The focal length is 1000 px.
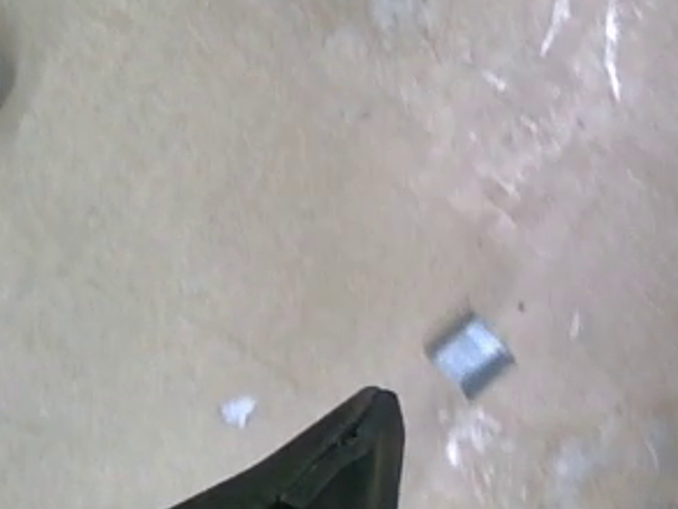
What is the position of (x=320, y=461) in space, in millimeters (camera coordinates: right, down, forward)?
(-1, 23, 114)

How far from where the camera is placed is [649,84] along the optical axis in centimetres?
19.4

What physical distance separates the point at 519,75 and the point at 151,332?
0.082m

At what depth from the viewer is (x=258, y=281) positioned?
19.4cm

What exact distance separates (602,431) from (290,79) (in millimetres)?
97

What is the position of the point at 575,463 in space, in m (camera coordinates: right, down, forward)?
(0.050, 0.045, 0.209)

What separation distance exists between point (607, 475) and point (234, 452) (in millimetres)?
77

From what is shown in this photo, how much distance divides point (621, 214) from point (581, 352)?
0.100 ft

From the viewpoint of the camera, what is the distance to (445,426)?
204 millimetres

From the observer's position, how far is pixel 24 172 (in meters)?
0.186

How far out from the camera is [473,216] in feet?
0.641

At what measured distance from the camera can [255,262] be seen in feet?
0.633

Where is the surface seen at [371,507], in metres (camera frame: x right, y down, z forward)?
(0.005, 0.032, 0.129)

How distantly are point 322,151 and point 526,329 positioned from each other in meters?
0.054

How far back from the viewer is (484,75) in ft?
0.626

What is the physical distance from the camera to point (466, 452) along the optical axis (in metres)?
0.205

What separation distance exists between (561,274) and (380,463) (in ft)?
0.263

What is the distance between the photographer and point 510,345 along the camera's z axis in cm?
20.2
